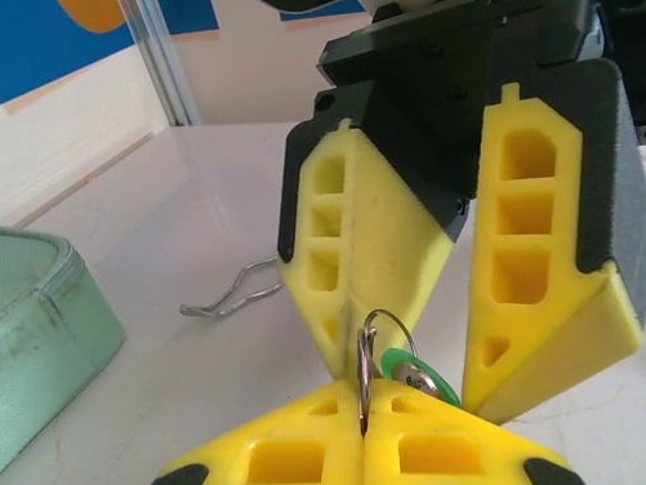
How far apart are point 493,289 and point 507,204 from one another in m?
0.02

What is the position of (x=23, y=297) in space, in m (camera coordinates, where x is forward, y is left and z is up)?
(0.340, 0.192, -0.035)

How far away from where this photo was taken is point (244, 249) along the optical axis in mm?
490

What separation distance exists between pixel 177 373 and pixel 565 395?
0.26m

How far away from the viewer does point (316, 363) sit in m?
0.35

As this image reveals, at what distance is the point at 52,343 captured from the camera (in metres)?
0.35

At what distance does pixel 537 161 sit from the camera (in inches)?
3.83

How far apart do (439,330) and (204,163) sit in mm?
445

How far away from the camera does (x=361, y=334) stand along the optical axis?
0.10 metres

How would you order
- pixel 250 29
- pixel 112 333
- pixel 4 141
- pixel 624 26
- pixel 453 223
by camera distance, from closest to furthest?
pixel 624 26, pixel 453 223, pixel 112 333, pixel 4 141, pixel 250 29

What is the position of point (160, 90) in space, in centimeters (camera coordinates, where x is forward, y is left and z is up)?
(86.9, 27.5, 25.8)

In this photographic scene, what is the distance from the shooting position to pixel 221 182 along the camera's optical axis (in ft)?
2.05

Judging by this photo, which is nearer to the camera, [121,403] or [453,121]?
[453,121]

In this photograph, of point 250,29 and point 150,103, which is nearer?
point 250,29

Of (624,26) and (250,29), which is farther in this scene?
(250,29)

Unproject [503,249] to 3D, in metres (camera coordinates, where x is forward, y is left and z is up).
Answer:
(0.093, -0.034, -0.001)

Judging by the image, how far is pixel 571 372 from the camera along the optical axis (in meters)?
0.10

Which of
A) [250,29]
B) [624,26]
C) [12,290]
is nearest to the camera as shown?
[624,26]

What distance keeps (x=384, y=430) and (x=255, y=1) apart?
2.539 ft

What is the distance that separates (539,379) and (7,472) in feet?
1.18

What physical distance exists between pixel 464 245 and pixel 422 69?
30.9cm

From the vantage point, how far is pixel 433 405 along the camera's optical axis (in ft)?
0.26

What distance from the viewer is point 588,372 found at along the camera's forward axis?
0.10 metres
